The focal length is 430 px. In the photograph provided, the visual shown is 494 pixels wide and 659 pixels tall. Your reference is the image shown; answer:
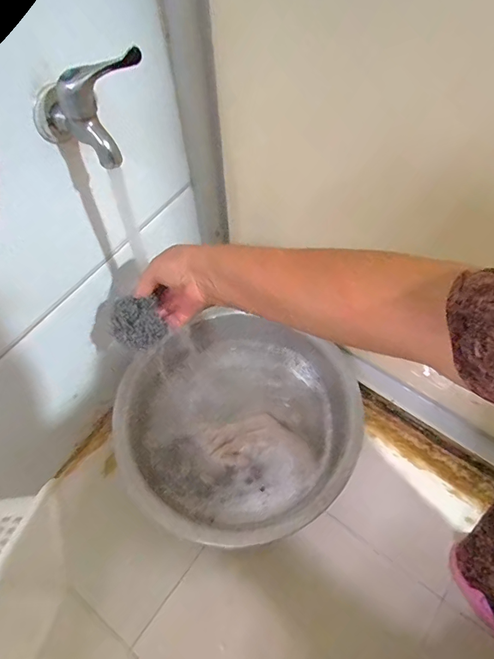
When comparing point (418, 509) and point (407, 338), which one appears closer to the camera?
point (407, 338)

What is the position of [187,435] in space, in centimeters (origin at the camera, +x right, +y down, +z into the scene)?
(-9.2, 16.2, 66.5)

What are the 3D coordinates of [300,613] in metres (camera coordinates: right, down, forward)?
(0.071, 0.378, 0.575)

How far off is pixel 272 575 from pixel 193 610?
0.378 feet

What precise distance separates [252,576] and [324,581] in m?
0.098

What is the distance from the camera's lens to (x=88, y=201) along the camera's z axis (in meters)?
0.460

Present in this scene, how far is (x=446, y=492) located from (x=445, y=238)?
0.373 metres

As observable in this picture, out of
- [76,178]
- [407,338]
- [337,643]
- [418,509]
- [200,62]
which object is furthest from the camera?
[418,509]

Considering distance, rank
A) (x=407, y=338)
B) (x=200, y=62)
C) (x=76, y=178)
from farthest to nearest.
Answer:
(x=200, y=62), (x=76, y=178), (x=407, y=338)

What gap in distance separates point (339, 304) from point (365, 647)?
48.7cm

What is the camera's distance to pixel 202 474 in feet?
2.032

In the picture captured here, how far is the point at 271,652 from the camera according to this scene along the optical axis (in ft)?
1.833

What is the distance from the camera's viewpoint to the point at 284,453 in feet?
2.064

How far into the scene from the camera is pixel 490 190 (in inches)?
18.37

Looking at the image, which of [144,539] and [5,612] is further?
[144,539]

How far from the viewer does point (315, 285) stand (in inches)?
13.91

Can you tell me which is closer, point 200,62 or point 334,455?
point 200,62

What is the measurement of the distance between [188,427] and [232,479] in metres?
0.106

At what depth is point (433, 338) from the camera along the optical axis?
0.313m

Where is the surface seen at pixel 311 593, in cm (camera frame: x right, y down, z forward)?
(8.6, 35.4, 58.2)

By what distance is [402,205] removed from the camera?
56.7 cm

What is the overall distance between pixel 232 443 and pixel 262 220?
0.340 meters

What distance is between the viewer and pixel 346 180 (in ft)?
1.904
